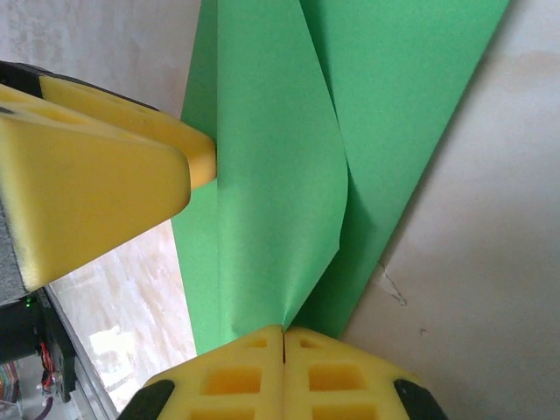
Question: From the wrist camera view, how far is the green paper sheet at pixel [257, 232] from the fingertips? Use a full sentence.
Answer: The green paper sheet at pixel [257, 232] is located 31 mm from the end effector's fingertips.

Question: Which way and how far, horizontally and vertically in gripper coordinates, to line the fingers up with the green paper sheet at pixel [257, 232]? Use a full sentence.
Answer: To center the green paper sheet at pixel [257, 232] on the tool axis, the gripper moves 7 mm to the left and 26 mm up.

